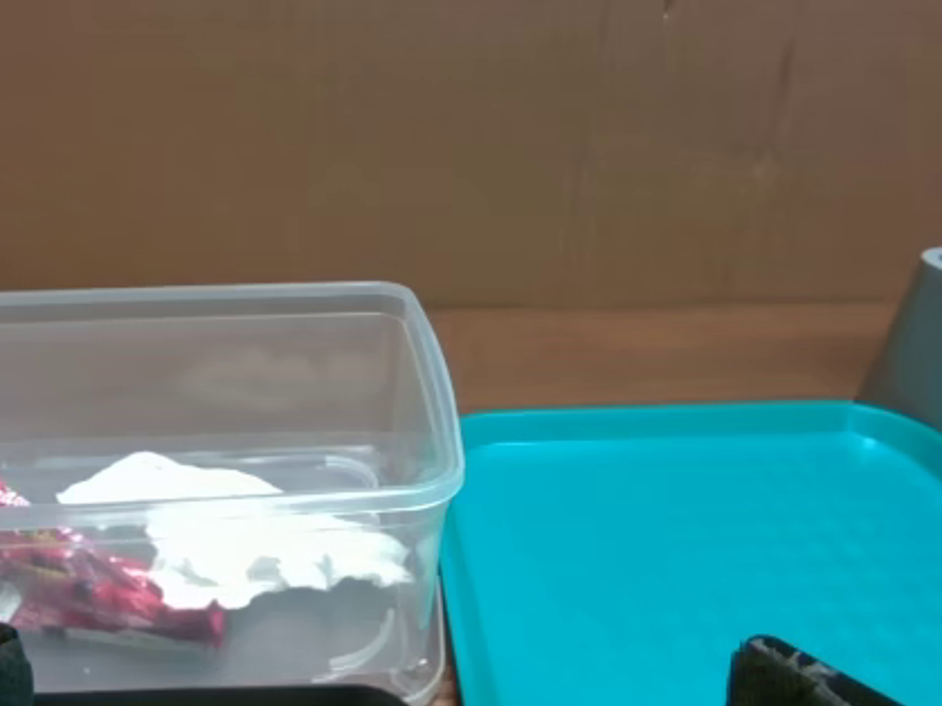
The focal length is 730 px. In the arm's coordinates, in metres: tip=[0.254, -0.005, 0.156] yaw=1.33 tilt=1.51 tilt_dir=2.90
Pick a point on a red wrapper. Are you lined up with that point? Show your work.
Red wrapper: at (32, 581)
Where the gripper would land if lowered straight down: below the image
Offset right in the image ≈ -0.117 m
Offset up in the image ≈ 0.121 m
Image right, in the arm's axes = (cos(yaw), sin(yaw)) = (cos(1.33), sin(1.33)) = (0.238, 0.971)
Image up, in the arm's axes = (-sin(yaw), cos(yaw)) = (-0.971, 0.238)
Move = offset right * image right + offset up * image up = -0.117 * (0.238, 0.971) + 0.121 * (-0.971, 0.238) = (-0.145, -0.085) m
New position = tip + move = (0.254, -0.005) + (-0.145, -0.085) = (0.109, -0.090) m
Length of the move = sqrt((-0.145)^2 + (-0.085)^2) = 0.168 m
Lined up (within 0.02 m)? 0.168 >= 0.02, so no
